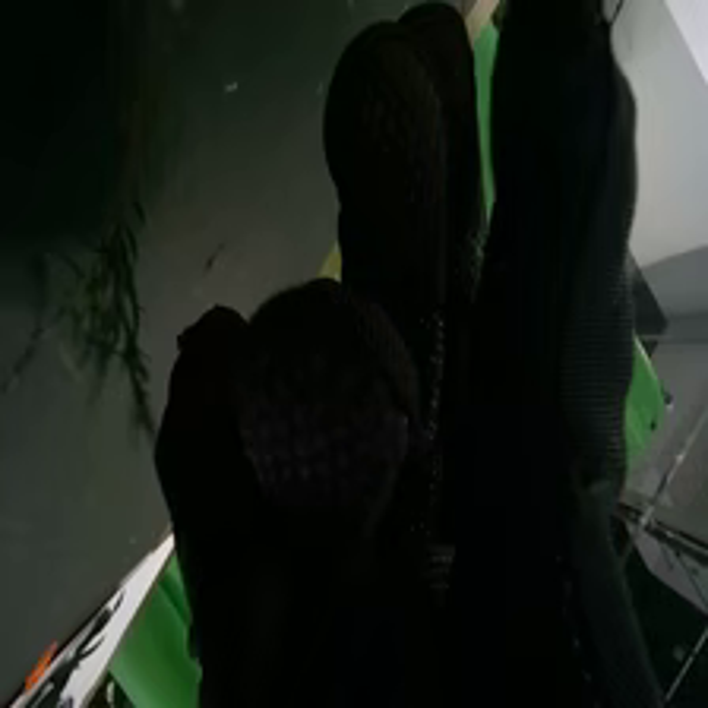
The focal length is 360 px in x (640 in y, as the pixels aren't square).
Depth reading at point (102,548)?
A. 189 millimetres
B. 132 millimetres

A

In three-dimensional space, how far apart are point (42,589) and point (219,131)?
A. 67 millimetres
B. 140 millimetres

B

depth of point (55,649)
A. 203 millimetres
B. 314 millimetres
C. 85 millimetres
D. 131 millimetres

A

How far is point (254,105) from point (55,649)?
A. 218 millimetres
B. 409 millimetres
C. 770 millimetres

A

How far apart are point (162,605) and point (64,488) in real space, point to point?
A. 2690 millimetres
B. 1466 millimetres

B

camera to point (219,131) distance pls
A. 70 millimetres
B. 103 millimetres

B

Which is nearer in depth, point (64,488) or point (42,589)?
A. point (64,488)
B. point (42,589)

A

